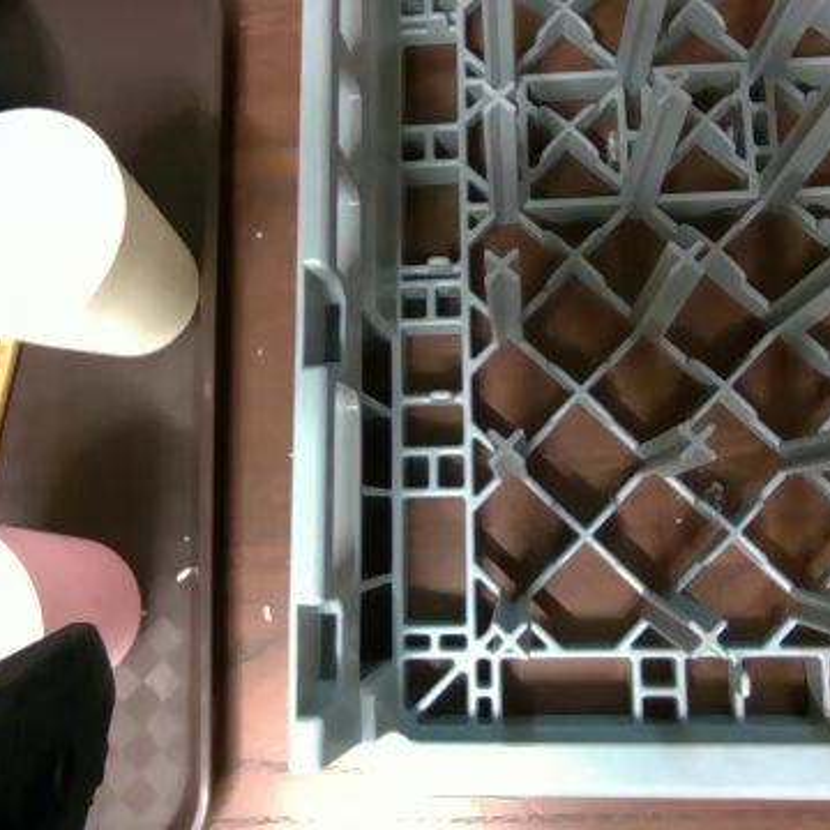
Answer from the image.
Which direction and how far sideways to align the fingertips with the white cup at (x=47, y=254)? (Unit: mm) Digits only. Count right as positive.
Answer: -134
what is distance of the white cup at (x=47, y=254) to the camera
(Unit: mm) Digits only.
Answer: 237
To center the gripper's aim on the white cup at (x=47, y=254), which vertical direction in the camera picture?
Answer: up
